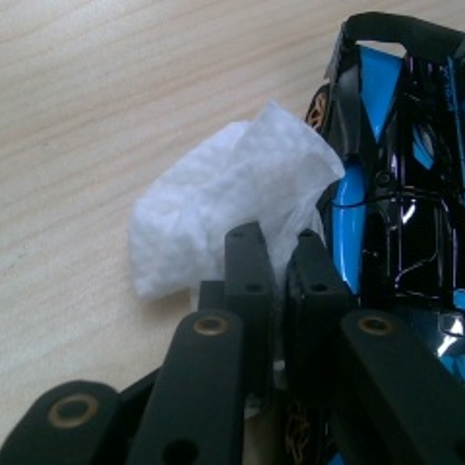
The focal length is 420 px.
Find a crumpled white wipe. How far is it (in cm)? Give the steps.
Pixel: (223, 194)
Edges: (151, 300), (317, 134)
Span in pixels = sqrt((317 - 151)^2 + (300 - 134)^2) = 235 px
Real span: about 5.8 cm
Depth = focal length * real span / span in pixels = 420 * 5.8 / 235 = 10.4 cm
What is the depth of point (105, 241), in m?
0.121
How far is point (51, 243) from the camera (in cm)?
11.8
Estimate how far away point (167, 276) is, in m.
0.096
